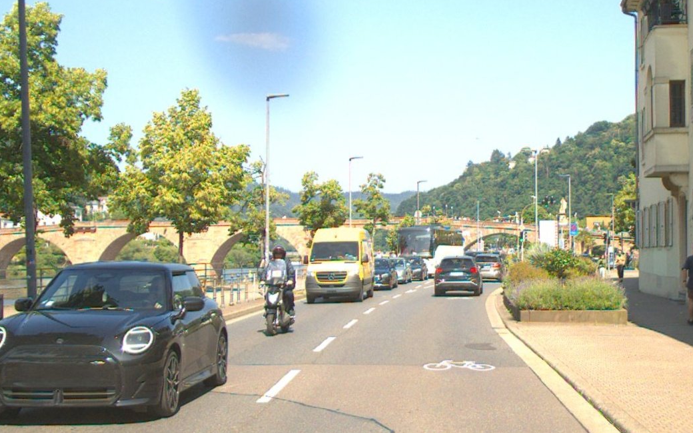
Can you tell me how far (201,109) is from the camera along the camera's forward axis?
44.7 m

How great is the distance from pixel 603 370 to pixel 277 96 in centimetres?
2794

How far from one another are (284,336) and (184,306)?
899cm

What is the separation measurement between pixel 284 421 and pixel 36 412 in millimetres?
2486

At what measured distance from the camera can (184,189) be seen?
44.3 metres

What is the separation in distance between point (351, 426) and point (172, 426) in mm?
1568

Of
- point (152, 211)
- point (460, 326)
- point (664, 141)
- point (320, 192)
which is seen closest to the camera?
point (460, 326)

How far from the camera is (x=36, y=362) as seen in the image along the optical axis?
33.3 feet

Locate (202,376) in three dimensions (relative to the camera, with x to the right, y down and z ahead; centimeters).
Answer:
(-154, 165, 1182)

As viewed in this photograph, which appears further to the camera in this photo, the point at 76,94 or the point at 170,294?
the point at 76,94

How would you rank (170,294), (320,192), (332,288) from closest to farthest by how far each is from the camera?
1. (170,294)
2. (332,288)
3. (320,192)

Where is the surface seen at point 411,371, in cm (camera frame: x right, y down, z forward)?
(85, 194, 1408)

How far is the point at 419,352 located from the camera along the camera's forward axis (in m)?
17.0

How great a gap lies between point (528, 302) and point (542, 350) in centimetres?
775

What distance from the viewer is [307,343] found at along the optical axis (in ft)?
61.5

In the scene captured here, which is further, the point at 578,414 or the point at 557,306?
the point at 557,306

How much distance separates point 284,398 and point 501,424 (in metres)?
2.81

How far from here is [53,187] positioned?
3265 centimetres

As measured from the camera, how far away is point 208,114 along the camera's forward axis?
145ft

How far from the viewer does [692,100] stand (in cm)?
2999

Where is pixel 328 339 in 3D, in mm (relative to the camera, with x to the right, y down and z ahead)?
(-305, 2096, 19285)

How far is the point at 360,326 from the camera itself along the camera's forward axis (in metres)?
23.4
